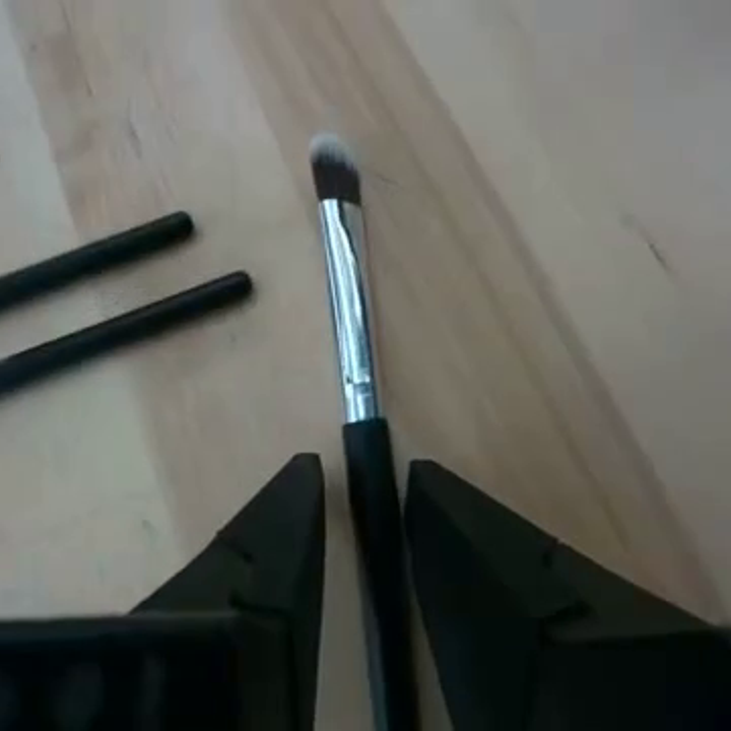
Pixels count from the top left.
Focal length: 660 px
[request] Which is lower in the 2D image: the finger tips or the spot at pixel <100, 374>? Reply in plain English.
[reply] In the 2D image, the finger tips appear lower than the spot at pixel <100, 374>.
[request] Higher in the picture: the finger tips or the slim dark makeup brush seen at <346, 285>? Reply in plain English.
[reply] In the picture, the slim dark makeup brush seen at <346, 285> appears higher than the finger tips.
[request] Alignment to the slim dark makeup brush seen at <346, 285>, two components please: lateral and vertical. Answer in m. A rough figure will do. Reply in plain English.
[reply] You'd go 0.00 m to the left and 0.03 m up.
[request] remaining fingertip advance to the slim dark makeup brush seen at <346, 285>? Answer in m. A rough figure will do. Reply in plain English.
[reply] Looks like 0.02 m.
